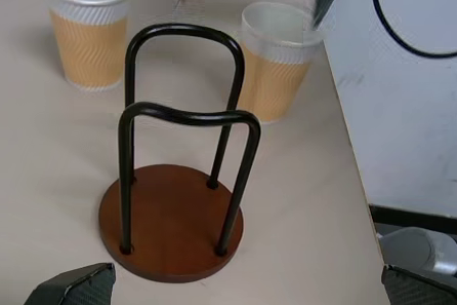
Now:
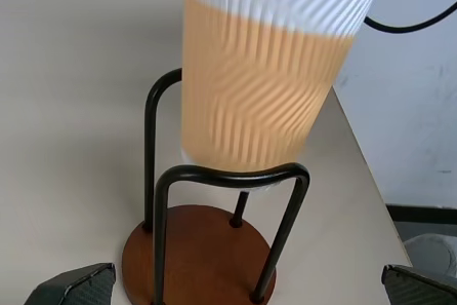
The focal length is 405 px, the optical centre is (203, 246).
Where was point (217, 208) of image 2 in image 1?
[195, 170]
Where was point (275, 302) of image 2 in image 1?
[239, 258]
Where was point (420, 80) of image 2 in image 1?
[435, 85]
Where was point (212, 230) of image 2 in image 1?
[189, 189]
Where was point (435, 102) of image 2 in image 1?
[449, 108]
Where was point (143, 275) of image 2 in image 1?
[118, 221]
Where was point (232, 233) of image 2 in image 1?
[206, 193]
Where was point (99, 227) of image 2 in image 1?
[85, 177]
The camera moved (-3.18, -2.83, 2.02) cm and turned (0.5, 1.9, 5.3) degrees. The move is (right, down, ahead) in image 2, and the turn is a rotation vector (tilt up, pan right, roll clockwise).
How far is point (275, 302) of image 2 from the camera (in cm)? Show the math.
In image 1: (239, 258)
Lens distortion: small
With the camera's turn undone = (239, 258) rotated by (-0.5, -1.9, -5.3) degrees = (227, 259)
Disparity in x = 227 - 275 = -48 px
Pixels from centre = 227 - 203 = 24 px
Depth = (focal length * move right - pixels from centre * move ahead) / disparity = (405 * (-3.18) - 24 * 2.02) / (-48) = (-1287.9 - 48.48) / (-48) = -1336.38 / (-48) = 27.8 cm
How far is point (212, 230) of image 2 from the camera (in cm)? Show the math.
In image 1: (189, 189)
Lens distortion: small
With the camera's turn undone = (189, 189) rotated by (-0.5, -1.9, -5.3) degrees = (171, 195)
Disparity in x = 171 - 212 = -41 px
Pixels from centre = 171 - 203 = -32 px
Depth = (focal length * move right - pixels from centre * move ahead) / disparity = (405 * (-3.18) - (-32) * 2.02) / (-41) = (-1287.9 - (-64.64)) / (-41) = -1223.26 / (-41) = 29.8 cm
